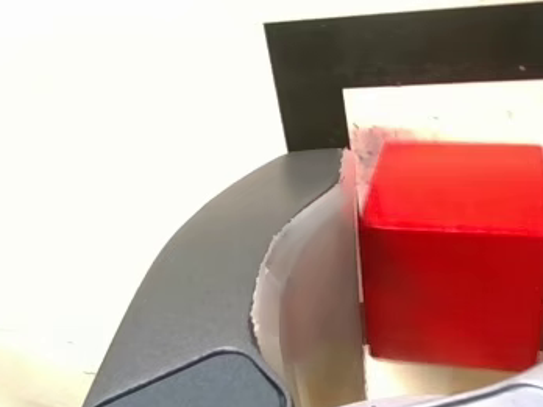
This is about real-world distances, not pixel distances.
Between point (x=537, y=242) and point (x=420, y=162), the distance is 3.9 centimeters.
Point (x=88, y=378) sits 25.4 centimeters from the camera.
From where the picture was taken, point (x=420, y=162) is about 14.7 centimeters away.
From the lens, point (x=125, y=158) is about 18.9 centimeters away.
The z-distance from the camera to point (x=17, y=53) is 18.2 centimeters.
In this image, the depth of point (x=537, y=242) is roughly 11.6 centimeters.
From point (x=383, y=58) to point (x=17, y=53) it is 10.4 centimeters.
